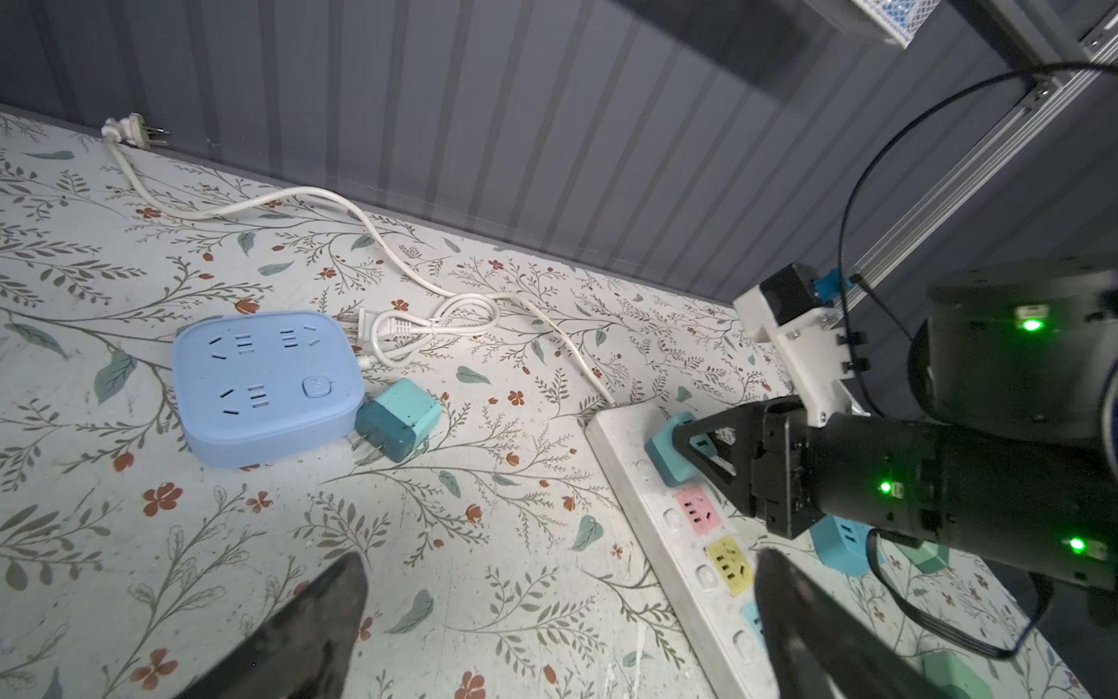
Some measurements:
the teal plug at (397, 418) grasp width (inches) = 1.7
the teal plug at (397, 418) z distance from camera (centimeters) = 27.4
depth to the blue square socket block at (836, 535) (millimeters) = 378
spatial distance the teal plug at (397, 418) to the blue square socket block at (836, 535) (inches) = 16.2
